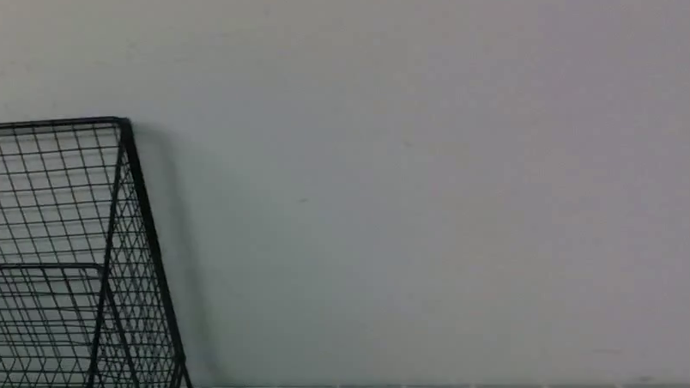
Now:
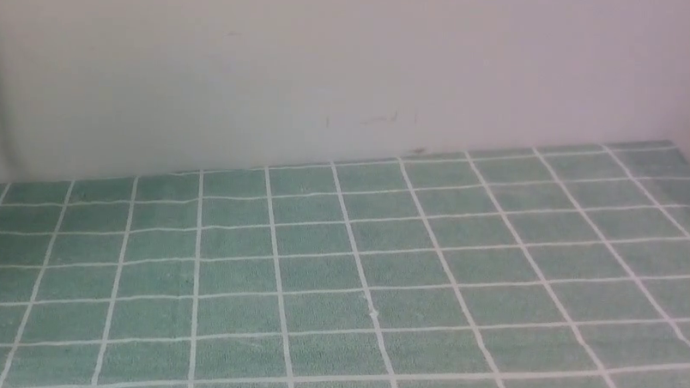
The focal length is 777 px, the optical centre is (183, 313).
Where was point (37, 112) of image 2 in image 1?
[242, 340]
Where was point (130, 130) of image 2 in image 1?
[332, 356]
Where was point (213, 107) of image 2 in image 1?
[420, 342]
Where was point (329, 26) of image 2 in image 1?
[552, 284]
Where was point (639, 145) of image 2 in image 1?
out of view
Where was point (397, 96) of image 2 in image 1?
[624, 340]
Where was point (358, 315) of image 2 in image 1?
out of view
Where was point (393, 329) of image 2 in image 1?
out of view
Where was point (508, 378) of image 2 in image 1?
out of view
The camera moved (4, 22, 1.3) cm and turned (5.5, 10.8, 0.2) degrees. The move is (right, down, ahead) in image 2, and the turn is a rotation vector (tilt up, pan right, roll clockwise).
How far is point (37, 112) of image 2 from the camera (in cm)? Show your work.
In image 1: (242, 340)
Lens distortion: small
With the camera's turn undone = (242, 340) rotated by (-5.5, -10.8, -0.2) degrees = (95, 416)
Disparity in y = 416 - 112 = 304 px
Pixels from centre = 416 - 313 = 103 px
Depth = (focal length * move down - pixels from centre * move ahead) / disparity = (777 * 22 - 103 * 1.3) / 304 = (17094 - 133.9) / 304 = 16960.1 / 304 = 55.8 cm
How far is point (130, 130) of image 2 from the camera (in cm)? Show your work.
In image 1: (332, 356)
Lens distortion: small
With the camera's turn undone = (332, 356) rotated by (-5.5, -10.8, -0.2) degrees = (185, 430)
Disparity in y = 430 - 130 = 300 px
Pixels from centre = 430 - 313 = 117 px
Depth = (focal length * move down - pixels from centre * move ahead) / disparity = (777 * 22 - 117 * 1.3) / 300 = (17094 - 152.1) / 300 = 16941.9 / 300 = 56.5 cm
